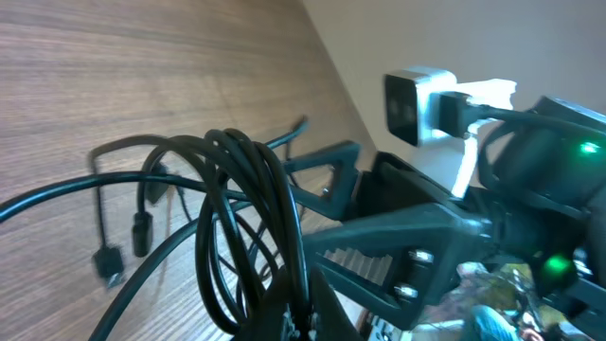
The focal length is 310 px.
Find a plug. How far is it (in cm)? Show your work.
Location: (108, 261)
Endpoints: (103, 246), (117, 285)
Size in the image = √((117 − 103)² + (285 − 246)²) = 41 px
True size ≈ 3.4 cm
Distance = focal length × true size ÷ size in the image = 310 × 3.4 ÷ 41 = 25.7 cm
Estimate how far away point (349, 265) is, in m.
0.151
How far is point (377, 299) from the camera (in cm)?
15.0
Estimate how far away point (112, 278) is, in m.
0.249
